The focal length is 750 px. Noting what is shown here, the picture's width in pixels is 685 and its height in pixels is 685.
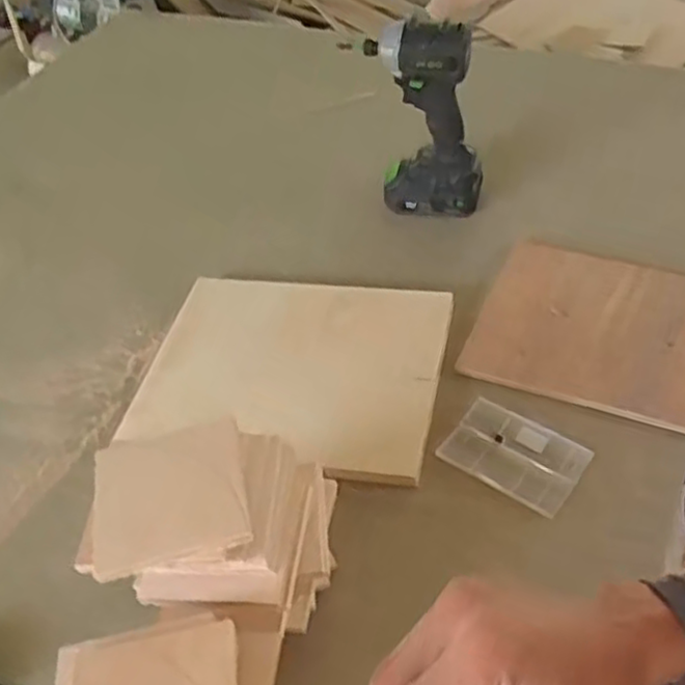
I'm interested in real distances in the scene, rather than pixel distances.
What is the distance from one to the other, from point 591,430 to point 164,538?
1.364ft

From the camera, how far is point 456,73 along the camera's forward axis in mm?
814

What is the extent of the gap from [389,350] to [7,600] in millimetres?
425

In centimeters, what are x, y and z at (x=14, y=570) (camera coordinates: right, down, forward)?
(-29.5, 20.6, 70.0)

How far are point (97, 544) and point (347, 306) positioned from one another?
40.9cm

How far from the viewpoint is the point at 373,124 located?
1.104m

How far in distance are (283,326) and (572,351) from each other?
312 mm

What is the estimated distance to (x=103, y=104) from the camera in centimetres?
142.7

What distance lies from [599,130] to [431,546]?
31.29 inches

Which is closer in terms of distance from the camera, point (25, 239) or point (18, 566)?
point (18, 566)

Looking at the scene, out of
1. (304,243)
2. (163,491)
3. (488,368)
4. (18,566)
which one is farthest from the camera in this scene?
(304,243)

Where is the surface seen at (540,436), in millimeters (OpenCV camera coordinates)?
(192, 91, 710)

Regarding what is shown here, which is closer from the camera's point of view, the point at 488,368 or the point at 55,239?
the point at 488,368

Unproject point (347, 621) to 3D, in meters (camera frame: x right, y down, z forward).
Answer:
(0.004, 0.233, 0.623)

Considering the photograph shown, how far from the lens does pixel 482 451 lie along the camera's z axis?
70.7 centimetres

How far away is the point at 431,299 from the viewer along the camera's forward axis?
33.28 inches

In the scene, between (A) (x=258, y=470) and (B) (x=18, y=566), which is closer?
(A) (x=258, y=470)

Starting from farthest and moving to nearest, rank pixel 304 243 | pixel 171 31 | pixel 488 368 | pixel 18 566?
pixel 171 31, pixel 304 243, pixel 488 368, pixel 18 566

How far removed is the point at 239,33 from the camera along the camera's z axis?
133.7cm

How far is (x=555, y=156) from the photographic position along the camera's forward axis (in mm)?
1222

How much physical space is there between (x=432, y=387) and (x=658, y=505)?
24.5cm

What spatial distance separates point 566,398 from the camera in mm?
741

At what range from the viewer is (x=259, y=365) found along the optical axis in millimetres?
790
